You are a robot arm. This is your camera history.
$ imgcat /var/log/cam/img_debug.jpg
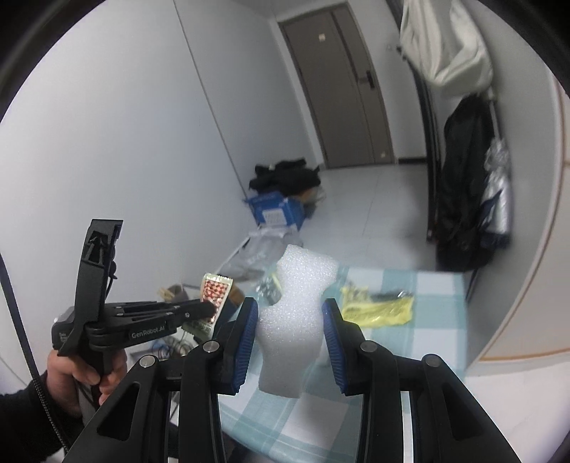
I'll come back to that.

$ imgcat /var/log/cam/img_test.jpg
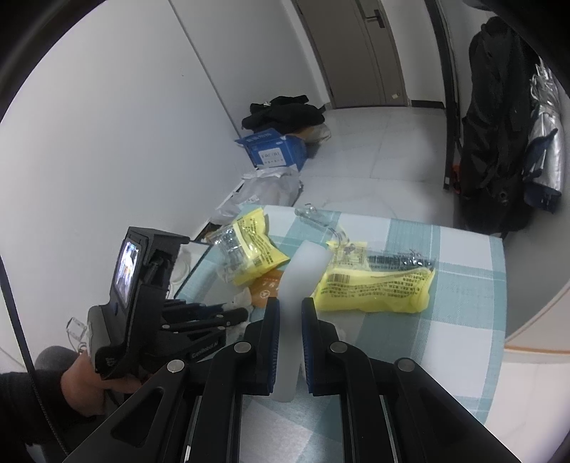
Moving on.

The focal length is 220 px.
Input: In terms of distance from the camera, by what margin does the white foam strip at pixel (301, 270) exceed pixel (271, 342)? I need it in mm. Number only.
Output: 50
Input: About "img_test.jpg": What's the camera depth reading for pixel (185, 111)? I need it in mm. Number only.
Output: 854
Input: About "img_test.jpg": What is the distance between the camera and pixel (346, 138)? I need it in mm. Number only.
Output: 1434
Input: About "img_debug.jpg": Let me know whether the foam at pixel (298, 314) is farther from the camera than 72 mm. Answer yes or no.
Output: yes
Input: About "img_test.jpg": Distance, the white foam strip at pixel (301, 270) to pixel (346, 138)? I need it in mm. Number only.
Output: 1585
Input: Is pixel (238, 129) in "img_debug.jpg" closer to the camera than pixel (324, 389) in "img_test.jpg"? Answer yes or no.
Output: no
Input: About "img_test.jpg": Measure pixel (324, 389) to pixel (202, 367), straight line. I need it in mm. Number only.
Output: 44
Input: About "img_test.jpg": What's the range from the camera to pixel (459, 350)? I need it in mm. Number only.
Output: 146
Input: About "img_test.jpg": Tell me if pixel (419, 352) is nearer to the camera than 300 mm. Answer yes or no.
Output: yes
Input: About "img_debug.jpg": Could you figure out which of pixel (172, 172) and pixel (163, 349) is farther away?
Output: pixel (172, 172)
